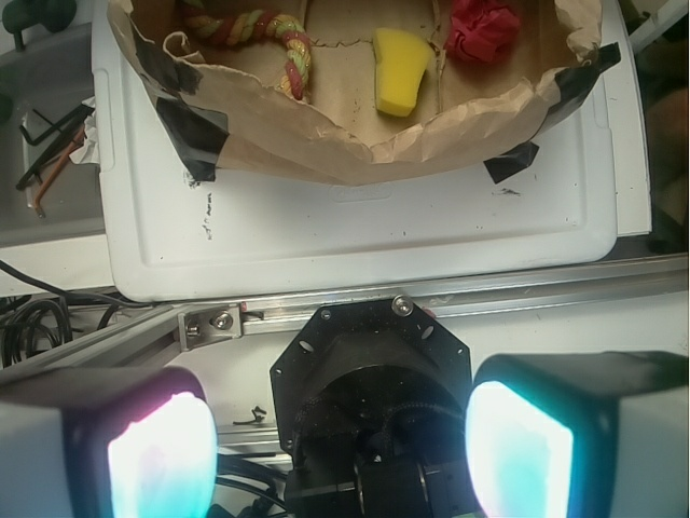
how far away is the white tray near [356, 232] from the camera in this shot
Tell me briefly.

Somewhere near 27.0 cm.

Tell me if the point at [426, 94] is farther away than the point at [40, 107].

No

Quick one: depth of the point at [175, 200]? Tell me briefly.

Approximately 27.8 cm.

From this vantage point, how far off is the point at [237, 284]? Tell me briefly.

The point at [237, 284] sits about 27.4 cm away.

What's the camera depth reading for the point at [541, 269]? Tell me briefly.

I'd estimate 26.7 cm.

